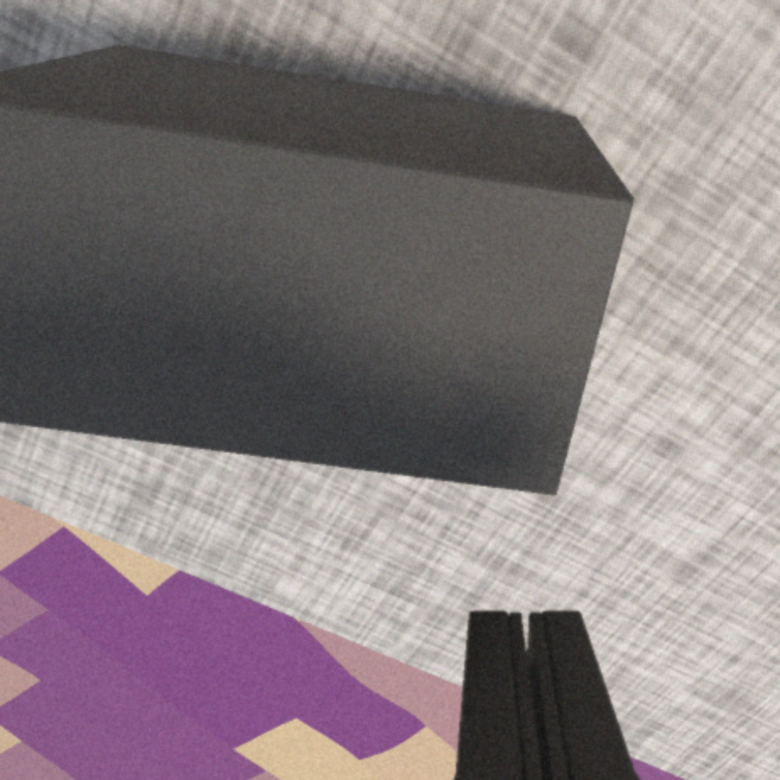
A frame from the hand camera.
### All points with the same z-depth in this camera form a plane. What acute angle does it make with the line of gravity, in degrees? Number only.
61

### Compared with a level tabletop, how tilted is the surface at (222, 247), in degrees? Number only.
0

